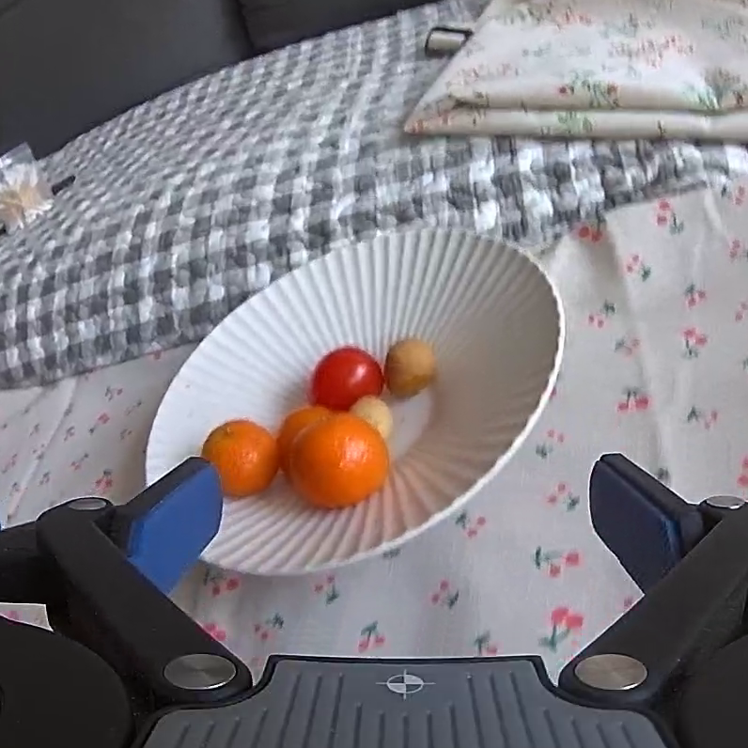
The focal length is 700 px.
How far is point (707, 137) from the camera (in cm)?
37.3
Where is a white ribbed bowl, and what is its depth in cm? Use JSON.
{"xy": [482, 307], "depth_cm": 34.8}
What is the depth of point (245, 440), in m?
0.31
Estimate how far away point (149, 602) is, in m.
0.07
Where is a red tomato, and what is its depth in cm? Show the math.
Pixel: (348, 378)
Edge pixels: (307, 397), (377, 363)
Apparent size = sqrt((377 - 307)^2 + (397 - 363)^2) = 78 px
Real size ≈ 3.9 cm
Distance from the camera = focal length * real size / apparent size = 700 * 3.9 / 78 = 35.0 cm
